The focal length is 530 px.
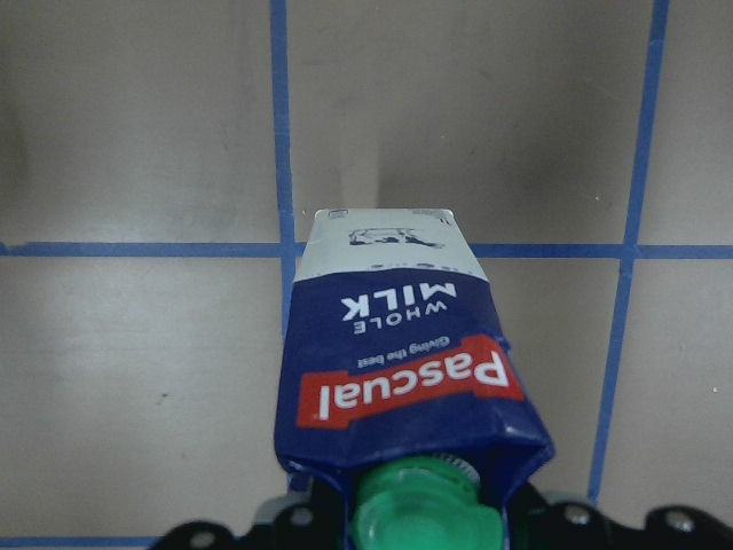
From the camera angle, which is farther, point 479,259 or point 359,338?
point 479,259

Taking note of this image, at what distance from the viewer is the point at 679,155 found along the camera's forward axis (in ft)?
1.159

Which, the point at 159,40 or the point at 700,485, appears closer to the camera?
the point at 159,40

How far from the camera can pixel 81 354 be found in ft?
1.243

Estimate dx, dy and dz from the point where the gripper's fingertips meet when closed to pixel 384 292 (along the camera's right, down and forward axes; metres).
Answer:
(-0.007, -0.052, 0.021)

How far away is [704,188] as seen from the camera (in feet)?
1.180

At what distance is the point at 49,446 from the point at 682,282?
478 millimetres

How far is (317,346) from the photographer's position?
0.518ft

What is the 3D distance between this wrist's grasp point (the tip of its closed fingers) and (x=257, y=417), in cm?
25.9

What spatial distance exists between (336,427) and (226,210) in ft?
0.827

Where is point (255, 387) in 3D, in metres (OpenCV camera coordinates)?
(-0.083, 0.082, 0.390)

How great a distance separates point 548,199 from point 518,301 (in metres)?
0.074

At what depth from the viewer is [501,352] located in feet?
0.494

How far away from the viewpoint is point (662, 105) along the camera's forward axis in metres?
0.344

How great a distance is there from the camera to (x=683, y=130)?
13.72 inches

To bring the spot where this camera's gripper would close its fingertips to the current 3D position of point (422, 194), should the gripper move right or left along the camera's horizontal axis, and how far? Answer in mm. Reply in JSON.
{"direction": "right", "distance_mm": 24}

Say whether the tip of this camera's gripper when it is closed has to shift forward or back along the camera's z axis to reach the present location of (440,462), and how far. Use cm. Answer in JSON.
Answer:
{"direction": "back", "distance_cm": 3.6}

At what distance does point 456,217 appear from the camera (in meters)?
0.360

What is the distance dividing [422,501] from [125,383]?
327 mm

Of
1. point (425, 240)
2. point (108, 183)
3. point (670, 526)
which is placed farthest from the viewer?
point (108, 183)

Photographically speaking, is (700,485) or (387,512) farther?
(700,485)

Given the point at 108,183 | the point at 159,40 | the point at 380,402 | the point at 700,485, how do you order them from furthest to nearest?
the point at 700,485
the point at 108,183
the point at 159,40
the point at 380,402

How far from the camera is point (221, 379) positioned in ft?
1.270

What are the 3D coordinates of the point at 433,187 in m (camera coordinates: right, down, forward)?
(0.043, -0.058, 0.354)

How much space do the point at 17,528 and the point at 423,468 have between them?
442 millimetres

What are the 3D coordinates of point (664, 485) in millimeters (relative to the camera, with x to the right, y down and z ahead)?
(236, 168, 423)

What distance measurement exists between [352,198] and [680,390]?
286 mm
